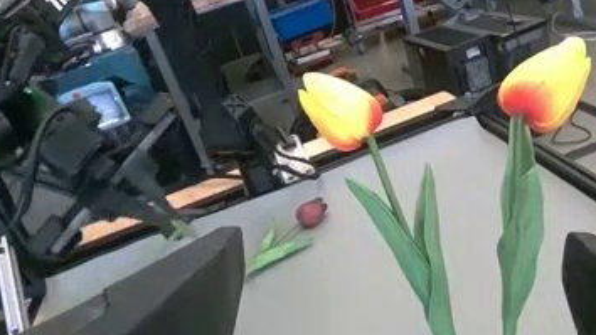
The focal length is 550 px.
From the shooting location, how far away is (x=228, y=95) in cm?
79.7

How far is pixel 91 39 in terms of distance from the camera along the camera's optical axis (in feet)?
8.704

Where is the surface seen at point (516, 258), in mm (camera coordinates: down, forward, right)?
(44, 253, 105)

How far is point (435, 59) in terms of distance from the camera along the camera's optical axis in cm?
244.6

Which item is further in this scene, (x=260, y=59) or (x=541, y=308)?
(x=260, y=59)

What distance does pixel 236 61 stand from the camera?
366.8 centimetres

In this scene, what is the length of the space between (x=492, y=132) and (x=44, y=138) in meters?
0.616

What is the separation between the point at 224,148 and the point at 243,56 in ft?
9.672

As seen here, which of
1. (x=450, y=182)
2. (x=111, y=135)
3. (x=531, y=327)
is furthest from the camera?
(x=450, y=182)

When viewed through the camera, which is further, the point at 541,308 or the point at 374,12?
the point at 374,12

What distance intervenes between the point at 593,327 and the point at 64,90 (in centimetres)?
281.0

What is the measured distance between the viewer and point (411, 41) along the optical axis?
2626mm

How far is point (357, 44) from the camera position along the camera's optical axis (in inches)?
154.38

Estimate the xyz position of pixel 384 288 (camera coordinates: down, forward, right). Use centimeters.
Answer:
(13.3, 59.6, 9.7)

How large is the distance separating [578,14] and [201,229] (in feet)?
11.635

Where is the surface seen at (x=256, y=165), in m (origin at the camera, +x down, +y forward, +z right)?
(-0.003, 0.864, -0.062)

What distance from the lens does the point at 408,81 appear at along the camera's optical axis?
10.548 ft

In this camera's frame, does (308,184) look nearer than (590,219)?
No

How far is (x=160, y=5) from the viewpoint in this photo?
730mm

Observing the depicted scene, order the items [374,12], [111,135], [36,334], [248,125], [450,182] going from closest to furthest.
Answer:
[36,334] < [111,135] < [450,182] < [248,125] < [374,12]

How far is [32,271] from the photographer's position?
83.3cm

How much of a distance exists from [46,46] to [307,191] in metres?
0.424

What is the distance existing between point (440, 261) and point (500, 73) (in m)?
2.277
